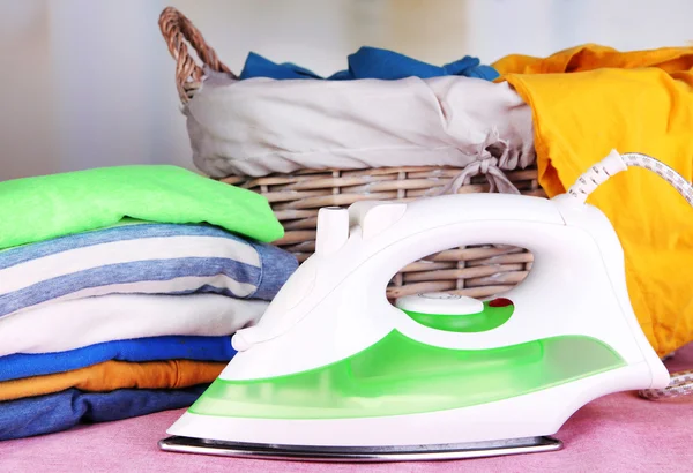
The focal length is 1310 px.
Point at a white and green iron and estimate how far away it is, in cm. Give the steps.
Position in the image: (430, 340)
Opposite edges: (159, 444), (624, 285)
Apparent span = √((624 − 159)² + (444 − 285)²) = 491 px
Actual span ≈ 27.3 cm
Distance = focal length × actual span / apparent span = 1310 × 27.3 / 491 = 72.8 cm
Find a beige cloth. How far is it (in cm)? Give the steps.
Position in the image: (357, 125)
Opposite edges: (187, 125), (530, 128)
Apparent span = √((530 − 187)² + (128 − 125)²) = 343 px
Actual span ≈ 23.8 cm
Distance = focal length × actual span / apparent span = 1310 × 23.8 / 343 = 90.9 cm
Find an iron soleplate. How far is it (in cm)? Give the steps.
Position in the image: (363, 450)
Opposite edges: (165, 450), (560, 447)
Apparent span = √((560 − 165)² + (450 − 447)²) = 395 px
Actual span ≈ 21.4 cm
Distance = focal length × actual span / apparent span = 1310 × 21.4 / 395 = 71.0 cm
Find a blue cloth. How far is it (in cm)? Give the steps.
Position in the image: (371, 67)
Opposite edges: (244, 67), (493, 69)
Apparent span = √((493 − 244)² + (69 − 67)²) = 249 px
Actual span ≈ 19.8 cm
Distance = focal length × actual span / apparent span = 1310 × 19.8 / 249 = 104.2 cm
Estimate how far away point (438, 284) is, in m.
0.941
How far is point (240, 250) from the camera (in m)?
0.823
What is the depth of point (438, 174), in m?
0.927
